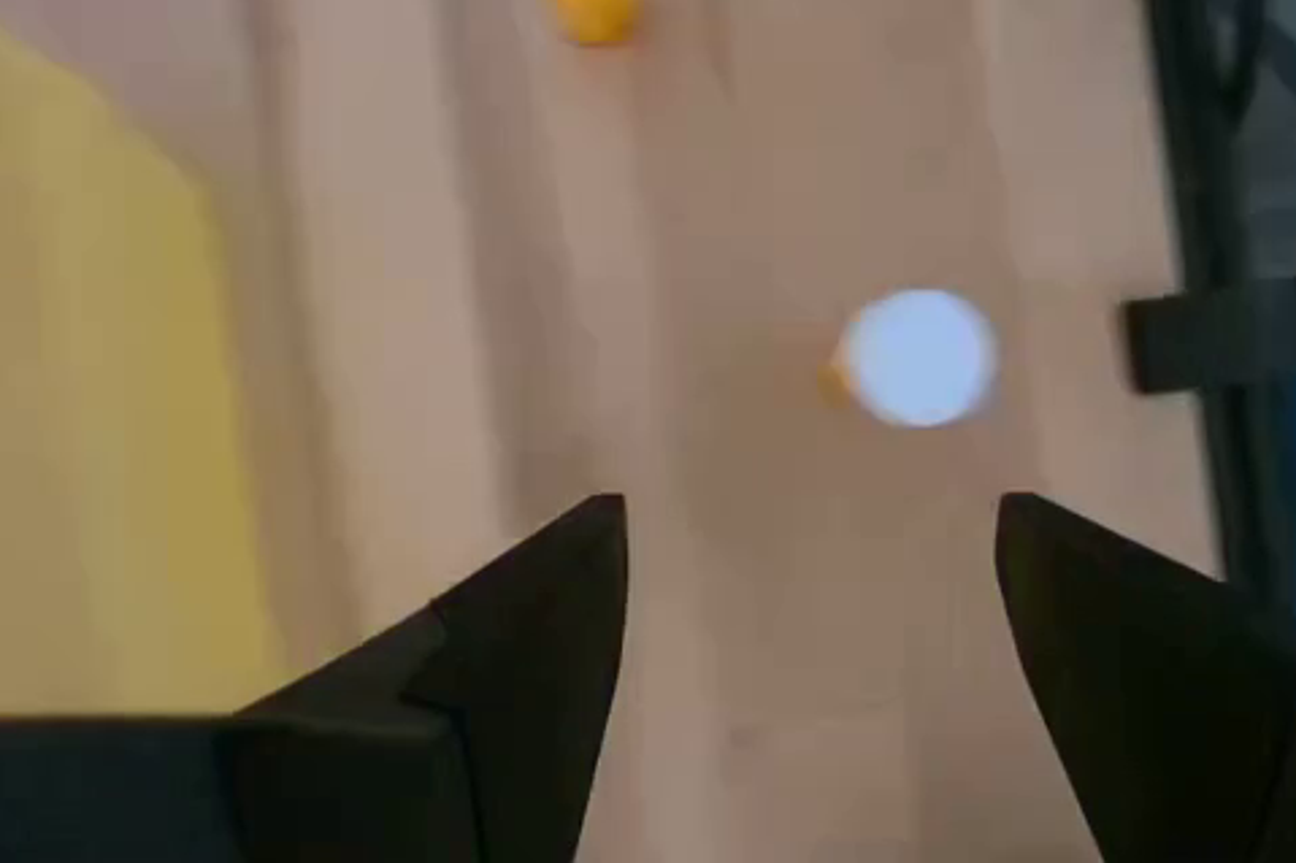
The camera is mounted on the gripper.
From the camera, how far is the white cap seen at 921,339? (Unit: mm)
166
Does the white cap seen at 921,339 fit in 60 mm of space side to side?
Yes.
